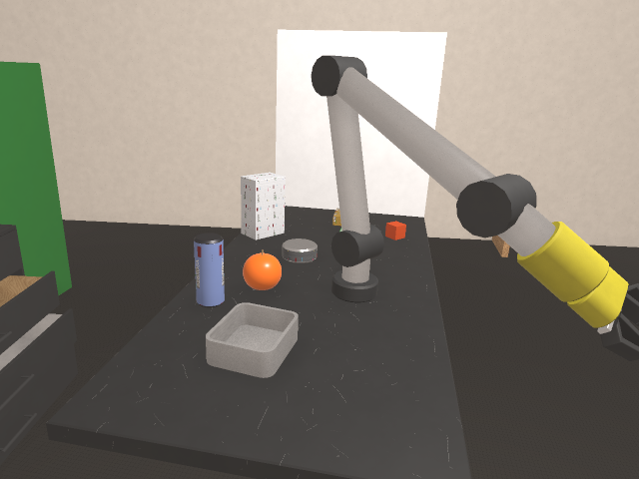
From the camera, how far is the box seen at [263, 205] (mm)? Answer in a sentence.
In this image, the depth of the box seen at [263, 205] is roughly 1229 millimetres.
Let me know how far beyond the cube seen at [395, 231] the point at [19, 199] sits along the viewing direction. [mm] Answer in a sentence.
Relative to the camera, the point at [19, 199] is deeper than the cube seen at [395, 231] by 1073 millimetres.
need distance the box seen at [263, 205] to the cube seen at [395, 231]
[mm] Answer in a sentence.
The direct distance between the box seen at [263, 205] and the cube seen at [395, 231] works out to 368 millimetres.
At what distance from the camera does the can seen at [300, 250] appear (mm)? Answer in a sentence.
The range from the camera to the can seen at [300, 250] is 1092 millimetres.
Ranking the point at [417, 170] and the point at [261, 373] by distance from the camera, which comes out farther? Answer in a sentence.
In terms of distance to the camera, between the point at [417, 170] and the point at [261, 373] the larger belongs to the point at [417, 170].
Determine the additional camera distance of the point at [267, 215] over the point at [583, 282]. [mm] Answer in a sentence.
The range offset of the point at [267, 215] beyond the point at [583, 282] is 667 millimetres.
Depth to the point at [470, 182], please. [mm] Answer in a sentence.
The point at [470, 182] sits 619 millimetres from the camera.
